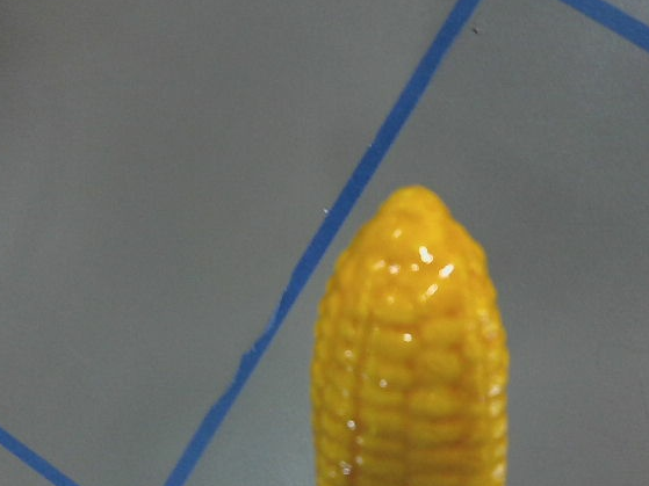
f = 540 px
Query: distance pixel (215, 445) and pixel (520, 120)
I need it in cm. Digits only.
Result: 25.8
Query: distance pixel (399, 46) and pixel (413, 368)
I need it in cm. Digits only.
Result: 18.0
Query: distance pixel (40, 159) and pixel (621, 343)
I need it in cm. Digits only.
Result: 35.2
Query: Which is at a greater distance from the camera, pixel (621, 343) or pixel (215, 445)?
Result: pixel (215, 445)
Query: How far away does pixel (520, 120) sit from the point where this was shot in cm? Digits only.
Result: 27.7
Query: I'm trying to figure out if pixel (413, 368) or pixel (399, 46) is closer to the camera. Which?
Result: pixel (413, 368)
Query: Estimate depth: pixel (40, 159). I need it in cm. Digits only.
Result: 33.6
